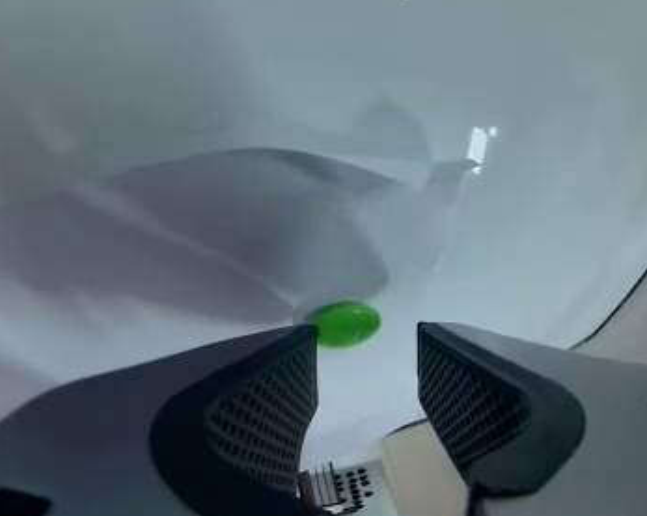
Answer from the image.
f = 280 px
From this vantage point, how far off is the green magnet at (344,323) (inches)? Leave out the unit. 5.0
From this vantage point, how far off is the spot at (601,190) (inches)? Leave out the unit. 3.7
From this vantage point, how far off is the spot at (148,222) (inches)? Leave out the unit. 2.9
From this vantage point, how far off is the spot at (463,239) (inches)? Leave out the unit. 3.9
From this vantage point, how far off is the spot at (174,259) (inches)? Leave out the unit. 3.3
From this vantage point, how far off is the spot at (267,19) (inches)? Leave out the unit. 1.7
